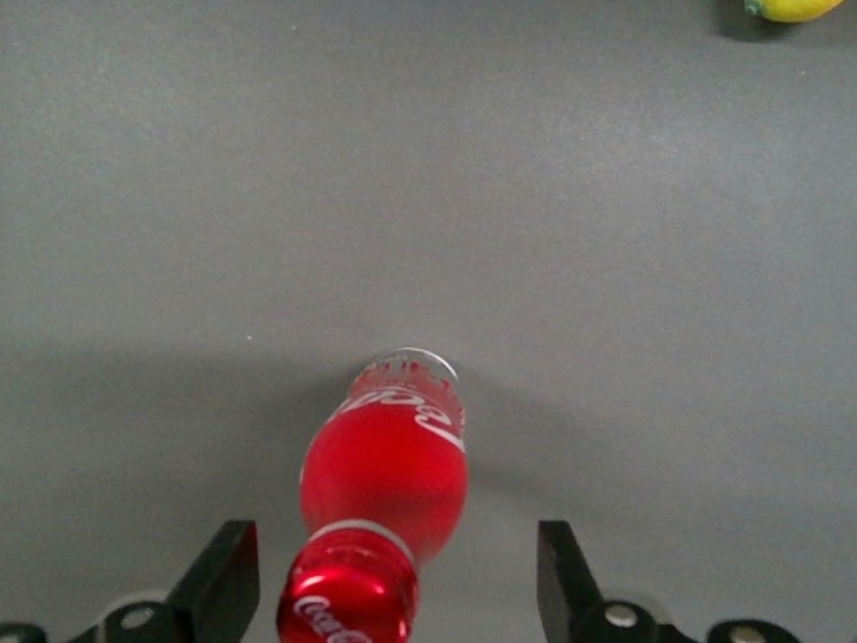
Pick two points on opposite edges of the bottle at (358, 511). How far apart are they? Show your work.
True span ≈ 4.2 cm
Edge pixels: (301, 492), (446, 541)
Span in the image = sqrt((446 - 301)^2 + (541 - 492)^2) = 153 px
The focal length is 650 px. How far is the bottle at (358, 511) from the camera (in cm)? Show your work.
Distance = focal length * true span / span in the image = 650 * 4.2 / 153 = 17.8 cm
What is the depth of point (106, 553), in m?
0.322
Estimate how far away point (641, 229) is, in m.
0.298
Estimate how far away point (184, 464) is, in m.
0.315
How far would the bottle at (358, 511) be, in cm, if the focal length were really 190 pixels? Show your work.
Distance = focal length * true span / span in the image = 190 * 4.2 / 153 = 5.2 cm
